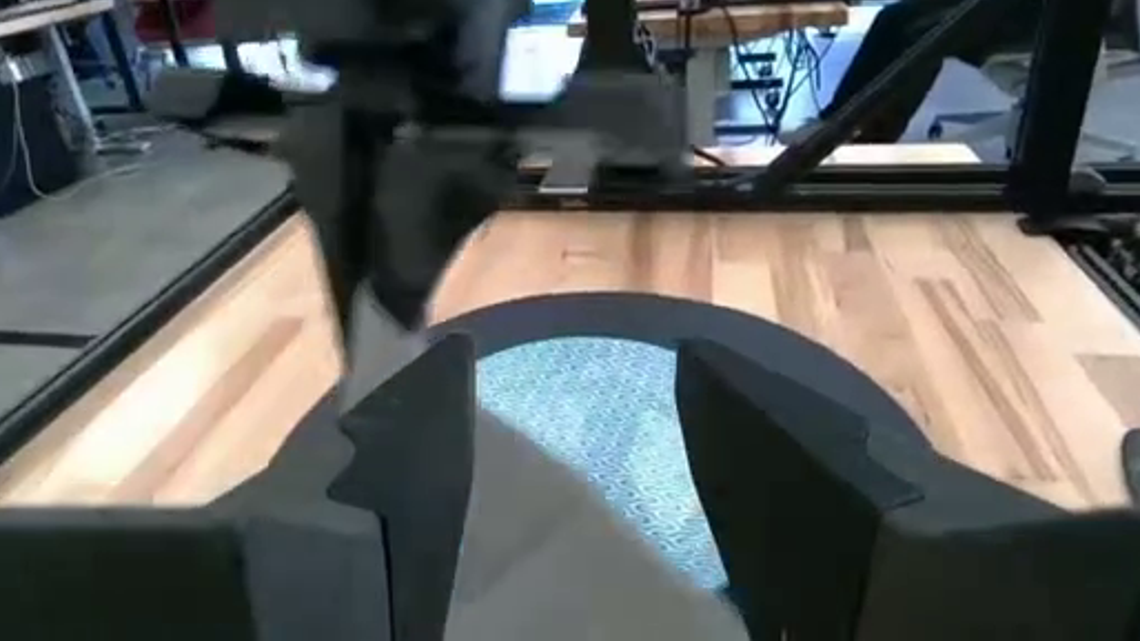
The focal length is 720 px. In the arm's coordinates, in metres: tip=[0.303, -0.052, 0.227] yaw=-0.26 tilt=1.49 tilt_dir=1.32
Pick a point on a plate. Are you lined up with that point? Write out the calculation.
Plate: at (582, 395)
Where the gripper would land if it went straight down: below the image
Offset right in the image ~ 0.014 m
Offset up in the image ~ 0.276 m
Image right, in the arm's axes = (cos(yaw), sin(yaw)) = (cos(-0.26), sin(-0.26)) = (0.966, -0.257)
Image up, in the arm's axes = (-sin(yaw), cos(yaw)) = (0.257, 0.966)
Move = offset right * image right + offset up * image up = 0.014 * (0.966, -0.257) + 0.276 * (0.257, 0.966) = (0.084, 0.263) m
Target = tip + move = (0.303, -0.052) + (0.084, 0.263) = (0.387, 0.211) m
Distance to move = sqrt(0.084**2 + 0.263**2) = 0.276 m
Lined up (within 0.02 m)? 0.276 >= 0.02, so no
